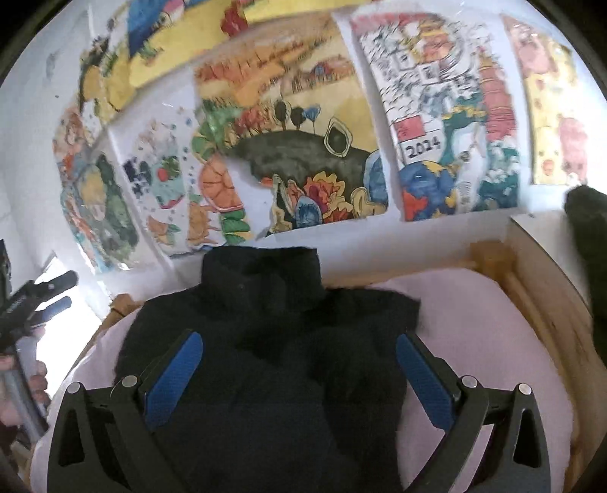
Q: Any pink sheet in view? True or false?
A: true
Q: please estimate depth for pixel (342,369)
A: 251 millimetres
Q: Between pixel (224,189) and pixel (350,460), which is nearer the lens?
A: pixel (350,460)
